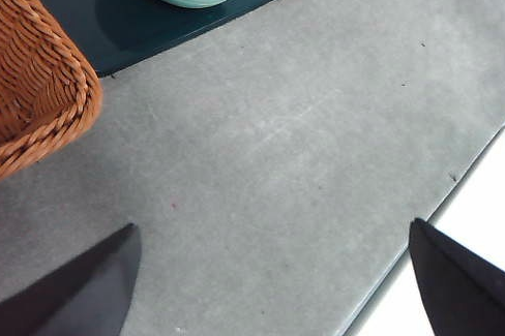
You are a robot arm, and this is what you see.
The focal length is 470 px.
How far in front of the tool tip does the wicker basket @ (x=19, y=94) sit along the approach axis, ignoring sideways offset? Approx. 19.3cm.
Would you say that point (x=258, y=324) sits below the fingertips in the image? Yes.
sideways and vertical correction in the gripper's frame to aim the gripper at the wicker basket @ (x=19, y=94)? 17.1cm left and 2.1cm down.
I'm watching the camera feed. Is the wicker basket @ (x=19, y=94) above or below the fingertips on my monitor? Above.
